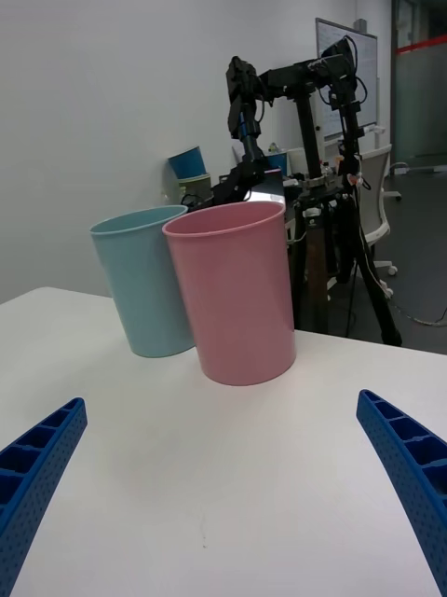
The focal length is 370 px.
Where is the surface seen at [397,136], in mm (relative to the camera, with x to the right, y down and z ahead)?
(2912, -2702, 5945)

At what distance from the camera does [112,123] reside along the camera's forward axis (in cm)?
179.8

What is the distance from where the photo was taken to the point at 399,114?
5825 millimetres

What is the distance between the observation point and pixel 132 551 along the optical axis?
0.324m

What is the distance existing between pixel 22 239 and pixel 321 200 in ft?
4.058

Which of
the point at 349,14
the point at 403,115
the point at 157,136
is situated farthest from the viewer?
the point at 403,115

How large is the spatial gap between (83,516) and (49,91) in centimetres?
171.6

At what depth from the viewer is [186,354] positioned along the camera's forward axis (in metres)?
0.613

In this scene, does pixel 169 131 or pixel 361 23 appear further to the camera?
pixel 361 23

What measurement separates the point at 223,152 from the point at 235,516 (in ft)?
8.221

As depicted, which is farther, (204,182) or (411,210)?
(411,210)

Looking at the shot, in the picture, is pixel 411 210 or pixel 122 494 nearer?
pixel 122 494

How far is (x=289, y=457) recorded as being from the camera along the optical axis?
0.386m

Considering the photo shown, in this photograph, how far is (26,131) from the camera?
148.4cm

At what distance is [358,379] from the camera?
18.92 inches

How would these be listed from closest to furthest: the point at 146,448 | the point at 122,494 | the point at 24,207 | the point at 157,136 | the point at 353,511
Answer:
the point at 353,511 < the point at 122,494 < the point at 146,448 < the point at 24,207 < the point at 157,136

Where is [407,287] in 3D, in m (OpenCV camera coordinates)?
(1.324, -0.096, 2.569)

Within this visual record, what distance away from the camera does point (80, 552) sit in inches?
13.03

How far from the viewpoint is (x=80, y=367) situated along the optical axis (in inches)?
24.91

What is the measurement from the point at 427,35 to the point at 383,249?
4359 millimetres

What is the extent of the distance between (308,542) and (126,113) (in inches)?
79.35

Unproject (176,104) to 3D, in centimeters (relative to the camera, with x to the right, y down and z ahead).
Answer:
(-25.2, -114.9, 211.7)

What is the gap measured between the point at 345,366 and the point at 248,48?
2.839 metres
